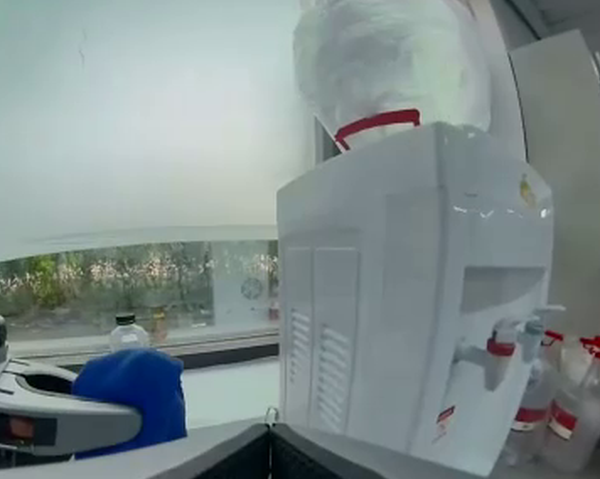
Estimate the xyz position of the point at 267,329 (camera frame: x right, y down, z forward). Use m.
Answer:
(-0.117, 0.321, 0.868)

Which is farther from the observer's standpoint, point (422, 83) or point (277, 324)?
point (277, 324)

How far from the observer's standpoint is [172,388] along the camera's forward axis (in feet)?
0.53

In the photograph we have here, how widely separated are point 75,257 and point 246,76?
0.81 metres

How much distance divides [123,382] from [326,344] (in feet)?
0.67

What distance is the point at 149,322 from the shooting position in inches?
28.17

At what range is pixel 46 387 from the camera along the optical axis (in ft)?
0.38

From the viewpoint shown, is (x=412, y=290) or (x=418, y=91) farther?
(x=418, y=91)

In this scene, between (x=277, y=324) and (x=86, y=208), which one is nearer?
(x=86, y=208)

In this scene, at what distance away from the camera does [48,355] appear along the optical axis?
50.9cm

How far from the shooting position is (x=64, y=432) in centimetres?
8.3

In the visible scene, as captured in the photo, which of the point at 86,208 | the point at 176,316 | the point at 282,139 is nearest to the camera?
the point at 86,208

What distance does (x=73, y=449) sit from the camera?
0.275 ft

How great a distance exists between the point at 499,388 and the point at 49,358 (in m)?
1.06

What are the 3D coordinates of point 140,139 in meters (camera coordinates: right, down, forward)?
(-0.459, -0.320, 0.685)

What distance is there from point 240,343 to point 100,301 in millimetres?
478

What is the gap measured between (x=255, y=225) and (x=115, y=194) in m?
0.43

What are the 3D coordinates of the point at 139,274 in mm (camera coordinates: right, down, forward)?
(-506, 90, 712)

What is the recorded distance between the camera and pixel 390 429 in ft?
0.55

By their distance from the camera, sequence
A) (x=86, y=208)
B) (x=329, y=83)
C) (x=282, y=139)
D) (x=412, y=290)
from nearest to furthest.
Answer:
(x=412, y=290), (x=329, y=83), (x=86, y=208), (x=282, y=139)

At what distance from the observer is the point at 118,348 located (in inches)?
15.91

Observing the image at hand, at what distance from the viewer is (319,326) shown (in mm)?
280

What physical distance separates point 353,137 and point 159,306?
2.475 feet
